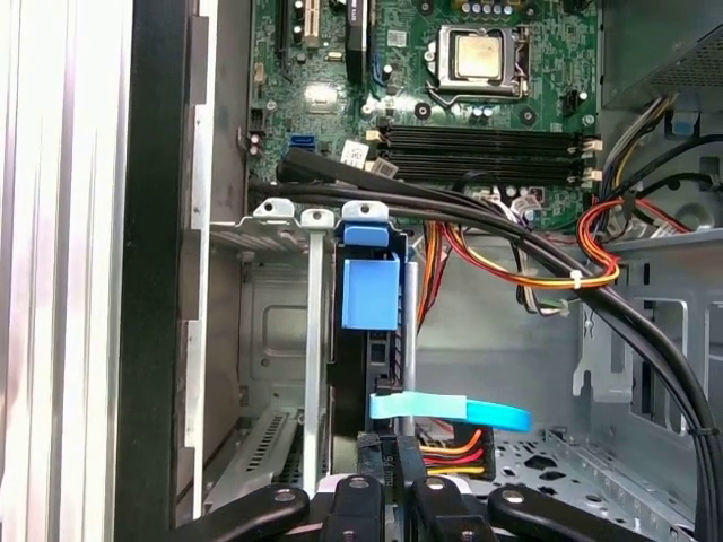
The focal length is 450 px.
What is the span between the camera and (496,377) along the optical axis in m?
0.326

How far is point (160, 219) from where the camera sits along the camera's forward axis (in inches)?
5.83

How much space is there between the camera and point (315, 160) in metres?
0.246

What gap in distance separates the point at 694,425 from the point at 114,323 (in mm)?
349

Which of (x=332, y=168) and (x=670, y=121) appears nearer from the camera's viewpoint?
(x=332, y=168)

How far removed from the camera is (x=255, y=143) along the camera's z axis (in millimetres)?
300

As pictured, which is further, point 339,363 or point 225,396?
point 225,396

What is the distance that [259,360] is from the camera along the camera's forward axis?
0.317 m

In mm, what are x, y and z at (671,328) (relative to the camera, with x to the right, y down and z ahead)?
(172, 29, 245)

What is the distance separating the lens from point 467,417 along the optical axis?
0.525ft

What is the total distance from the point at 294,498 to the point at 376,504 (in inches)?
0.73

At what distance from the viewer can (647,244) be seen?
0.826 ft

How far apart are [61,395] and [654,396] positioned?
1.387 ft

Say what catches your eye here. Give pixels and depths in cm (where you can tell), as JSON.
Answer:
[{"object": "disk", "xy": [369, 290], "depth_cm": 16.7}, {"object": "flat blue cable", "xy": [453, 410]}]

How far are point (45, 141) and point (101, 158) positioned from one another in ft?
0.134

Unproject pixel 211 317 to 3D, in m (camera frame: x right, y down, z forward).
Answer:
(-0.083, 0.023, 0.245)

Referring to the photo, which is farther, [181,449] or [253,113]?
[253,113]

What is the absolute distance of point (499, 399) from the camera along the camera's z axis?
1.067 ft
